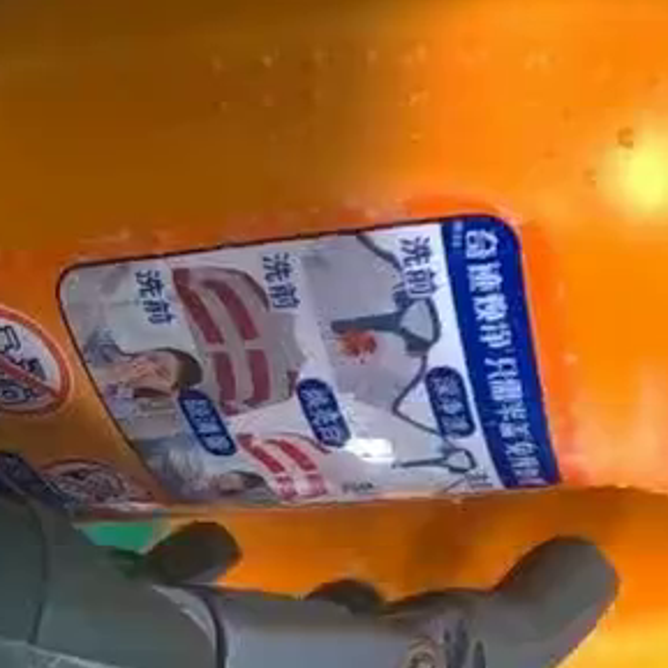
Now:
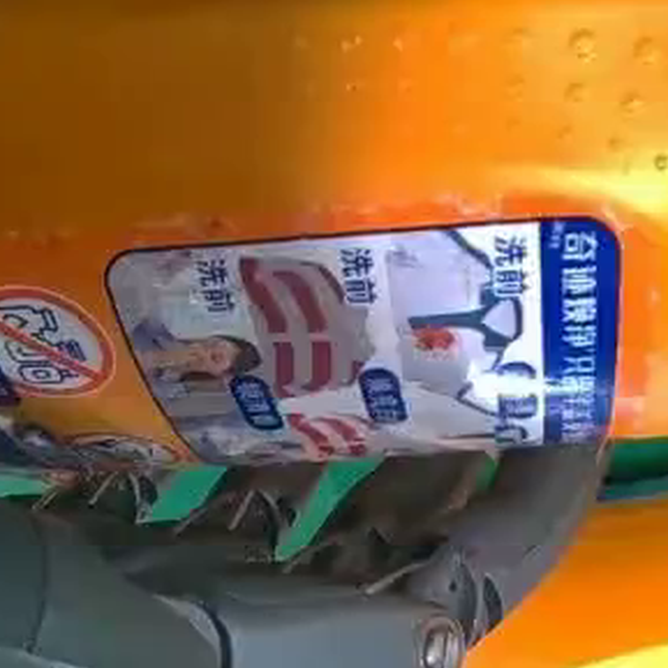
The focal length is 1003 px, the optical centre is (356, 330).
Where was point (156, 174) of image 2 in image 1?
moved
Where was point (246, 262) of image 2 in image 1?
moved
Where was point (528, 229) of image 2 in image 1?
moved
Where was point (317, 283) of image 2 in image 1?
moved
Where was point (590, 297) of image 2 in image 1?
moved
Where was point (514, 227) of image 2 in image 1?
moved
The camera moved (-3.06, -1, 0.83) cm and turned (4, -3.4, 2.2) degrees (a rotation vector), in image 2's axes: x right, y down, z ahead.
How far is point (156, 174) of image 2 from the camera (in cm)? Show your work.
In image 1: it moved, so can't triangulate
Estimated depth ≈ 10.5 cm
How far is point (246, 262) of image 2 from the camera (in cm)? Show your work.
In image 1: it moved, so can't triangulate
Estimated depth ≈ 10.7 cm
